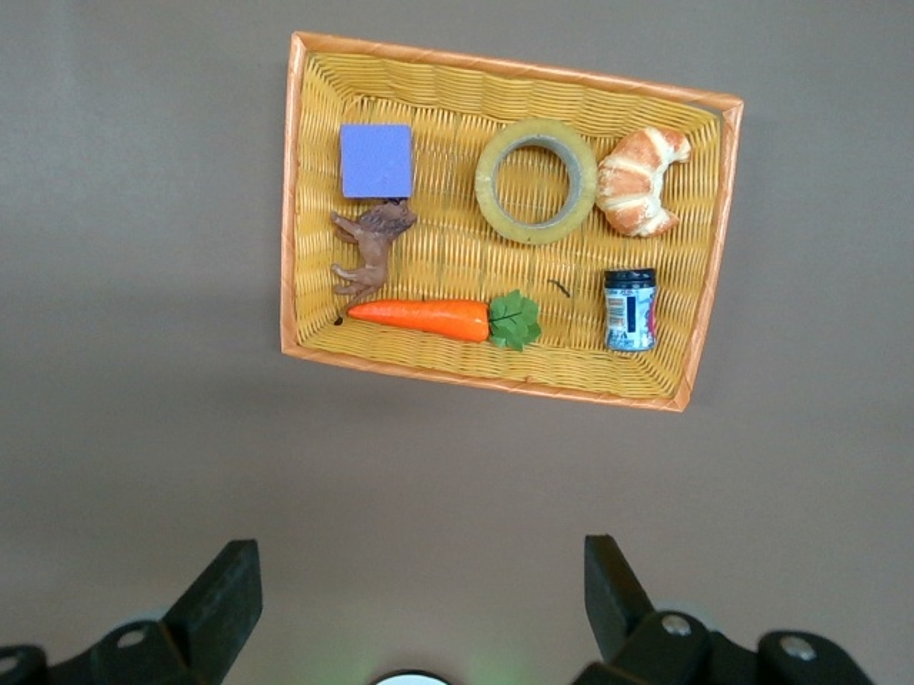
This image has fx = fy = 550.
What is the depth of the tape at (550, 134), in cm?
48.0
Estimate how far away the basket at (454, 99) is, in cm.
48.9
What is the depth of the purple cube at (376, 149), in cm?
45.2
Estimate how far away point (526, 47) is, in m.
0.518
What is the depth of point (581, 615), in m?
0.631
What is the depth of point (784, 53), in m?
0.514
